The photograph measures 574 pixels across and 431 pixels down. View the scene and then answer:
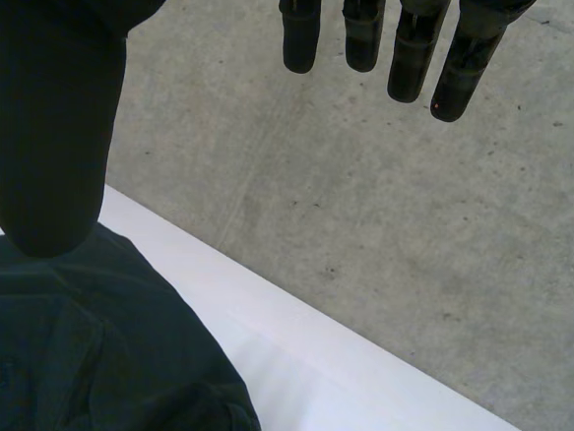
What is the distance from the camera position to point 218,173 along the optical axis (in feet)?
2.38

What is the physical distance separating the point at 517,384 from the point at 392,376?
21.6 cm

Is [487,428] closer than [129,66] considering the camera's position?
Yes

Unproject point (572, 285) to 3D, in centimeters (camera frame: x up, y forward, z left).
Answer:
(-10.8, 59.3, -43.8)

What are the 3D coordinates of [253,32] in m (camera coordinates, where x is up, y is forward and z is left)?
(0.320, 0.670, 0.059)

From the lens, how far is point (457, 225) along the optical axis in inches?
24.61

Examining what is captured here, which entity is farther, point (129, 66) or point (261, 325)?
point (129, 66)

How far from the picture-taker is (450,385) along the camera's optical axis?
26.14 inches

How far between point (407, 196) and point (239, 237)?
0.31m

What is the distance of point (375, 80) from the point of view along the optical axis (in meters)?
0.62

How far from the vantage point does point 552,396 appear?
2.046 feet

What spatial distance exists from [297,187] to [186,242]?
8.97 inches

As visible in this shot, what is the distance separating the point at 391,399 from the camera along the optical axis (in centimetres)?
54.7

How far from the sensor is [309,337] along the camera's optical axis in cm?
60.0

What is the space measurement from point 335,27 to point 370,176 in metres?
0.25

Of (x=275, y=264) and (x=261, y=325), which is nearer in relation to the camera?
(x=261, y=325)

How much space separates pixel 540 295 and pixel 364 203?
0.31 m

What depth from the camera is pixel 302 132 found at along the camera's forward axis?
2.203 ft

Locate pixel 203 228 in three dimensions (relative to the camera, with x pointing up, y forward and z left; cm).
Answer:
(-2.5, 75.1, 16.1)

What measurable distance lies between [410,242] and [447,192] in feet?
0.33

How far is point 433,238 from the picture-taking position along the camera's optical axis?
63.8 cm
